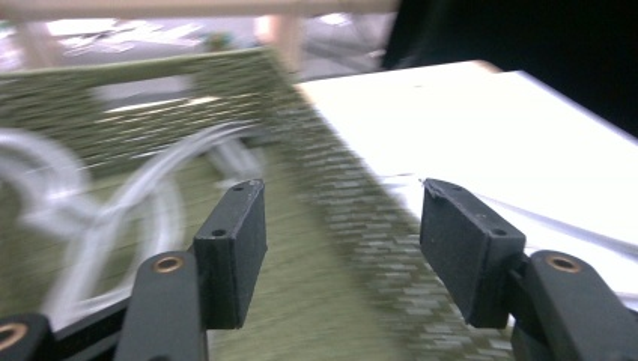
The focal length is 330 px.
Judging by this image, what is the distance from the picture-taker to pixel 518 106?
1.998 feet

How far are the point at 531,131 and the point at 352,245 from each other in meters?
0.444

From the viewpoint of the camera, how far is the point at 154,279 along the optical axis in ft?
0.207

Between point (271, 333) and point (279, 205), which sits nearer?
point (271, 333)

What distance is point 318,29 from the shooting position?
2.295m

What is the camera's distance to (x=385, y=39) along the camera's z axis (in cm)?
156.7

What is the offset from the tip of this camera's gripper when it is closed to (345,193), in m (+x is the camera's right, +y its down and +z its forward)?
(0.013, 0.004, 0.172)

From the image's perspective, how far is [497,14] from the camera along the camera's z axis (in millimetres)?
1204

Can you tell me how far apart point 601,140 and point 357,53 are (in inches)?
68.74

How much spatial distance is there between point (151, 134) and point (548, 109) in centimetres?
68.3

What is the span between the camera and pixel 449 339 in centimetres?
22.0

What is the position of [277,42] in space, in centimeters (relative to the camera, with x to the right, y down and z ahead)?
(-24.9, -82.3, 194.6)

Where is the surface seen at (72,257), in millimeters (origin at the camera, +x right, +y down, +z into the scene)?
(-209, 66, 274)

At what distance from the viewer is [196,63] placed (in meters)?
0.329

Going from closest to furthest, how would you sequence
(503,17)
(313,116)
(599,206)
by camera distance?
(313,116)
(599,206)
(503,17)

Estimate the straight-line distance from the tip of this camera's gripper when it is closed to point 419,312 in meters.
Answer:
0.166

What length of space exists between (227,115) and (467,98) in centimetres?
44.4

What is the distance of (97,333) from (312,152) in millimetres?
268

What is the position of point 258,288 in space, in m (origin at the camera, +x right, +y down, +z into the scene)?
(-0.053, 0.094, 0.284)

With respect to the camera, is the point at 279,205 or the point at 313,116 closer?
the point at 313,116

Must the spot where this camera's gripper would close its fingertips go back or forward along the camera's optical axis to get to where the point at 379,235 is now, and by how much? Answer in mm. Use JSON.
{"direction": "forward", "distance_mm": 141}

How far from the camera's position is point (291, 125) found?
34.7 centimetres

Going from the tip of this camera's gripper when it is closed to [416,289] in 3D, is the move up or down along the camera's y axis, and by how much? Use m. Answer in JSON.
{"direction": "down", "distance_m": 0.071}

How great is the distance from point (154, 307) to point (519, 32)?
142.6 cm

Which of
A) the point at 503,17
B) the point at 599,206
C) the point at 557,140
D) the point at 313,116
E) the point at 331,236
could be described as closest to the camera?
the point at 313,116

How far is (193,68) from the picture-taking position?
33.0cm
